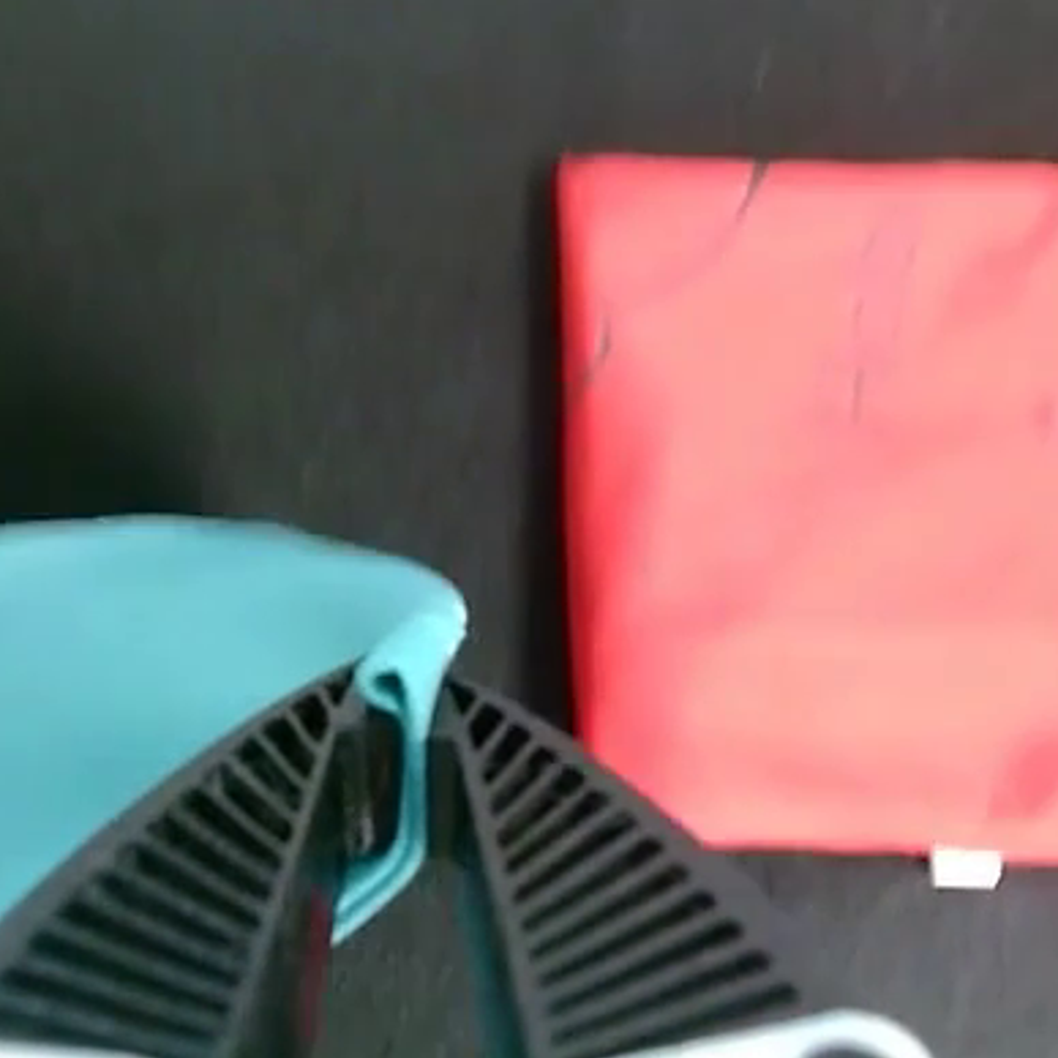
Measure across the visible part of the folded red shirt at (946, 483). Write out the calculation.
Real size ≈ 15.4 cm
Endpoints: (946, 164), (946, 846)
Size in pixels = 846 - 164 = 682 px
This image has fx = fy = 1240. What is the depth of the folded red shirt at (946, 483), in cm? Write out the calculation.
Distance = focal length · real size / size in pixels = 1240 · 15.4 / 682 = 28.0 cm
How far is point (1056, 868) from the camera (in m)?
0.264
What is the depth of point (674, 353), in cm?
27.0
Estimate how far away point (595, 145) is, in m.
0.296
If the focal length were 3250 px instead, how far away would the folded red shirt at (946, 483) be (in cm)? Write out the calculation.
Distance = focal length · real size / size in pixels = 3250 · 15.4 / 682 = 73.4 cm
